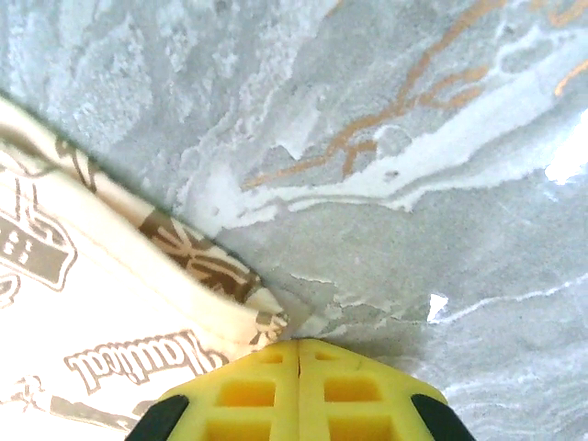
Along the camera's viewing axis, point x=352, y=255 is 8 cm out.
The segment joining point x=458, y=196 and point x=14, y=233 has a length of 11 cm.
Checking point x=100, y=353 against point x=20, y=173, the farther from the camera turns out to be point x=100, y=353.
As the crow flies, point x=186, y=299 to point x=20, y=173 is 5 cm.
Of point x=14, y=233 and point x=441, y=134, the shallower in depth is point x=441, y=134.
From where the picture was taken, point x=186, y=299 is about 9 cm away.
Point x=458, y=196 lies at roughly 7 cm from the camera.
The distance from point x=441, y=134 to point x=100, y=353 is 11 cm.
